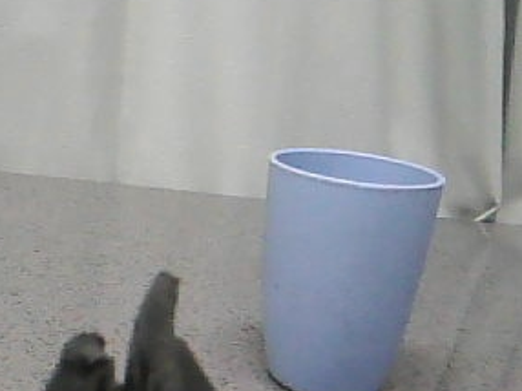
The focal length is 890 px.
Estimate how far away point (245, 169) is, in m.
0.803
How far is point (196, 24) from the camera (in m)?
0.773
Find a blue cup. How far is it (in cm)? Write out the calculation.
Location: (347, 216)
Endpoints: (265, 266), (417, 286)
Size in the image = √((417 − 265)² + (286 − 266)²) = 153 px
Real size ≈ 6.7 cm
Depth = focal length × real size / size in the image = 890 × 6.7 / 153 = 39.0 cm
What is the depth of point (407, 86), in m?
0.780
